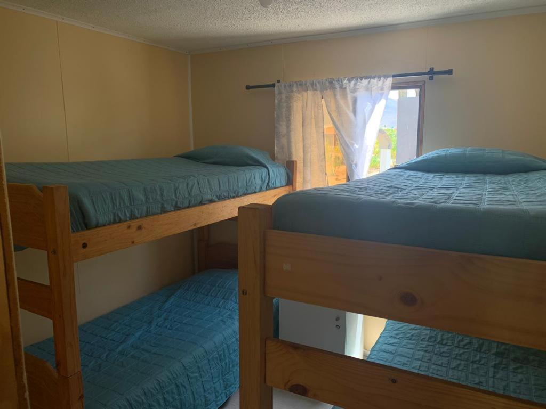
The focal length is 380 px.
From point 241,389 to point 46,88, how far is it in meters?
2.42

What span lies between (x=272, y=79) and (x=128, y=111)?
1239 millimetres

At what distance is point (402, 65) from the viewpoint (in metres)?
2.78

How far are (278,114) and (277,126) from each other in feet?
0.32

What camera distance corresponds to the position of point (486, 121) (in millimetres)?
2600

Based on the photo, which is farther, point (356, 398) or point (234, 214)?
point (234, 214)

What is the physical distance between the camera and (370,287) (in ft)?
2.82

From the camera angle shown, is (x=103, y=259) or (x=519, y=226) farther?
(x=103, y=259)

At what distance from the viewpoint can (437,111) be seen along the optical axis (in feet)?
8.94

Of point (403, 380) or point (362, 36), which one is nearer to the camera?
point (403, 380)

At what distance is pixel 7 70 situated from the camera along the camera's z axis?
230 cm

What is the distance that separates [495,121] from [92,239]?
2.57 metres

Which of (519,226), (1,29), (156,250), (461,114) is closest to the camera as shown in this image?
(519,226)

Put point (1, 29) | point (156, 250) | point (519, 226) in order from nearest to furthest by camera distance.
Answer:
1. point (519, 226)
2. point (1, 29)
3. point (156, 250)

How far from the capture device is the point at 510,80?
2514mm

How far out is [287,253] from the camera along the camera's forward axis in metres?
0.96

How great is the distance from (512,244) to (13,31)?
111 inches

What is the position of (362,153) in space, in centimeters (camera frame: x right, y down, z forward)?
(68, -39, 288)

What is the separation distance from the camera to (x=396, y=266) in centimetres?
83

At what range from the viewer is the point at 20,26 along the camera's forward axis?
235 cm

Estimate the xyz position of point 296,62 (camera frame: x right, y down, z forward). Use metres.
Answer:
(0.19, -1.19, 3.17)

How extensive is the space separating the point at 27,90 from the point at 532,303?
282 cm

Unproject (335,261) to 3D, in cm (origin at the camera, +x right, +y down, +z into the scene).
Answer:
(15, 13, 89)
